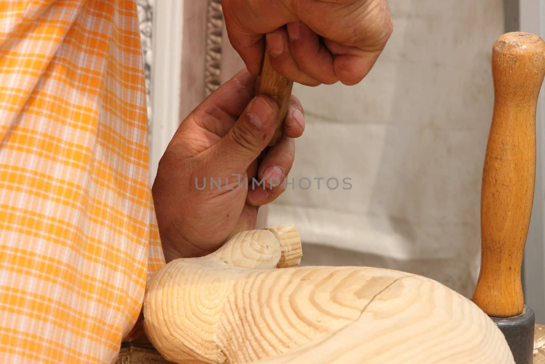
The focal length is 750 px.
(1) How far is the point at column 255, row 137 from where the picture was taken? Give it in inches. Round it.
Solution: 23 in
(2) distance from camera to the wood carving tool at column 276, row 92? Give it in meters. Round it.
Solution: 0.57 m
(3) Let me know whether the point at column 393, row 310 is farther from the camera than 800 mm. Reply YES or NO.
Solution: NO
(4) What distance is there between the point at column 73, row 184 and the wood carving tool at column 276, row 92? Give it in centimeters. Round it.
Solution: 18 cm
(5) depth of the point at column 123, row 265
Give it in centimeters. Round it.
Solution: 48 cm
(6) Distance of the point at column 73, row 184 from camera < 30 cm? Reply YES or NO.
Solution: NO
